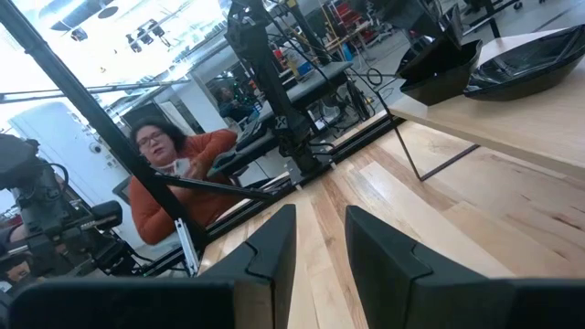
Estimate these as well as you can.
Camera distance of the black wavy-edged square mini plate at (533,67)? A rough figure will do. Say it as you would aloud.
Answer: twenty-seven centimetres
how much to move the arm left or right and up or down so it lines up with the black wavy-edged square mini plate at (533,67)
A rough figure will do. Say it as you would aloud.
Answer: right twenty-one centimetres; up five centimetres
